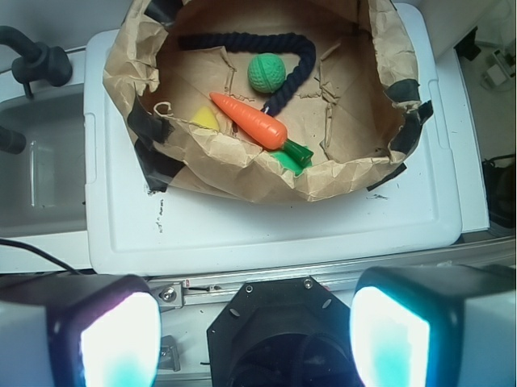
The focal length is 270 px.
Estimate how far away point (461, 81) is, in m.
0.285
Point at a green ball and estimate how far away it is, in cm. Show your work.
Position in the image: (266, 68)
Edges: (266, 53), (266, 92)
Size in pixels = 92 − 53 = 39 px
Real size ≈ 3.8 cm
Distance from the camera = focal length × real size / size in pixels = 270 × 3.8 / 39 = 26.3 cm
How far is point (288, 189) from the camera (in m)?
0.172
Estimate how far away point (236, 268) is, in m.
0.280
